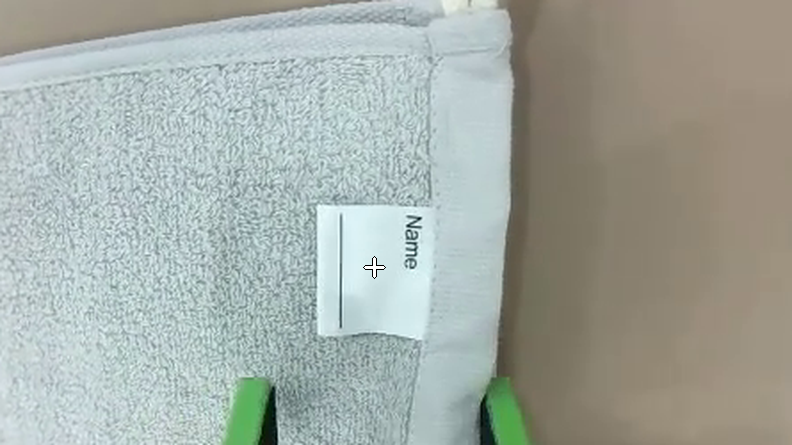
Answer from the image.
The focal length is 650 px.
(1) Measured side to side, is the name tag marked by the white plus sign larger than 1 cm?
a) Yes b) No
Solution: a)
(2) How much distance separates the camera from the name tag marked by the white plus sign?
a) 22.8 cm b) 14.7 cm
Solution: b)
